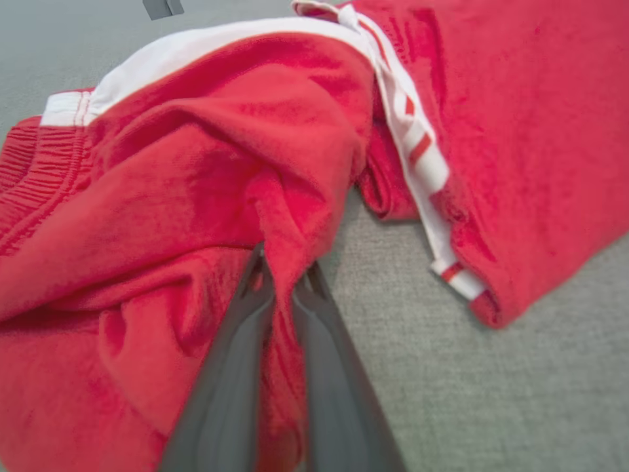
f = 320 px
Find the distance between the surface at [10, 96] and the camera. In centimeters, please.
Approximately 18.1 cm.
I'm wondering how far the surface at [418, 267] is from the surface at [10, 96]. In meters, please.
Just about 0.259 m.
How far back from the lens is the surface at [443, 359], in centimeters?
9.6 cm or so.
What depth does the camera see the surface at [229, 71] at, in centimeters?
Estimated at 12.0 cm.
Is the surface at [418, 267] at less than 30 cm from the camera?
Yes.
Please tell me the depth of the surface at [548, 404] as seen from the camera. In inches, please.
3.5 in or so.
